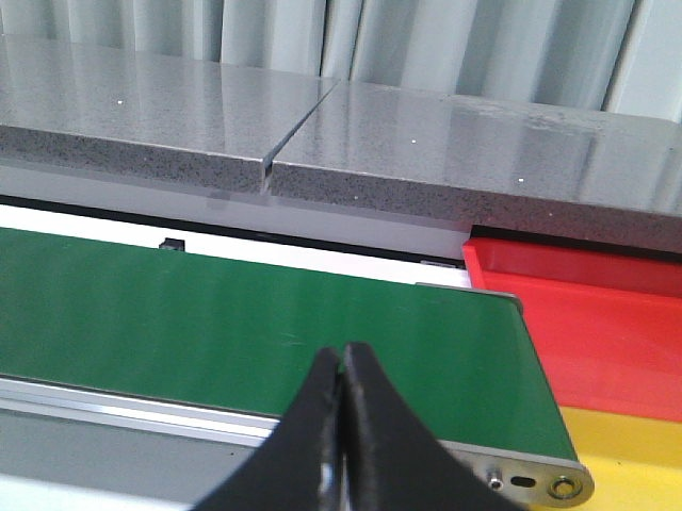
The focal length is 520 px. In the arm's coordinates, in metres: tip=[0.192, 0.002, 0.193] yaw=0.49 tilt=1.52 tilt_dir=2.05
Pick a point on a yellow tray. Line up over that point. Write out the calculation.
Yellow tray: at (631, 455)
Spot straight below the gripper: below the picture
Gap right in the picture ~ 0.203 m
Gap up in the picture ~ 0.167 m
Picture right, in the arm's axes = (cos(yaw), sin(yaw)) = (cos(0.49), sin(0.49)) = (0.882, 0.471)
Picture up, in the arm's axes = (-sin(yaw), cos(yaw)) = (-0.471, 0.882)
Move = gap right * picture right + gap up * picture up = 0.203 * (0.882, 0.471) + 0.167 * (-0.471, 0.882) = (0.100, 0.243) m
Target = tip + move = (0.192, 0.002) + (0.100, 0.243) = (0.292, 0.245) m
Distance to move = sqrt(0.100**2 + 0.243**2) = 0.263 m
Lined up already (within 0.02 m)? 0.263 >= 0.02, so no
